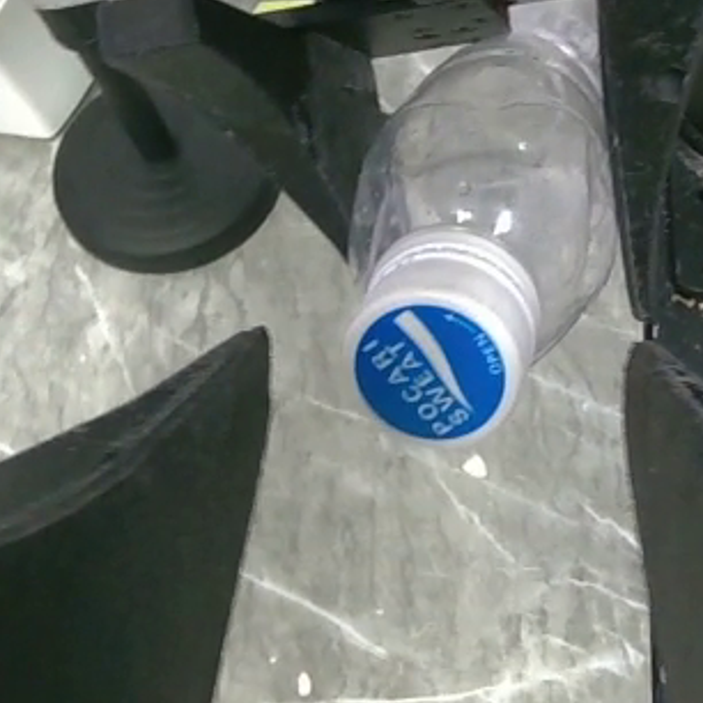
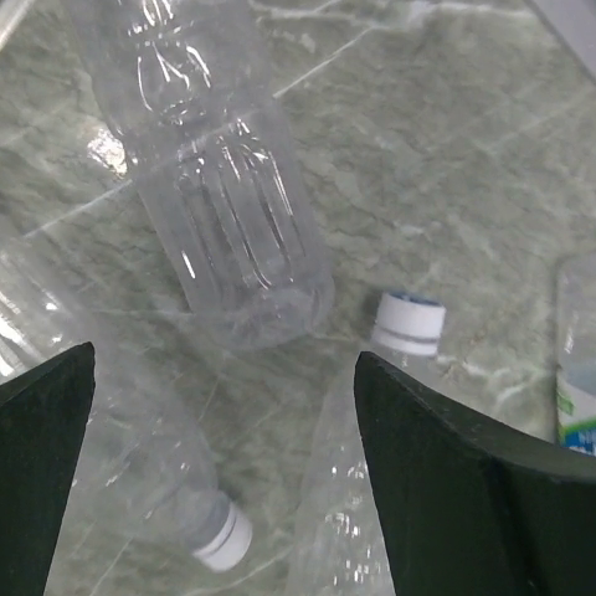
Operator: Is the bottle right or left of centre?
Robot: Left
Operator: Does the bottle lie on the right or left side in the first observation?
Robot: Right
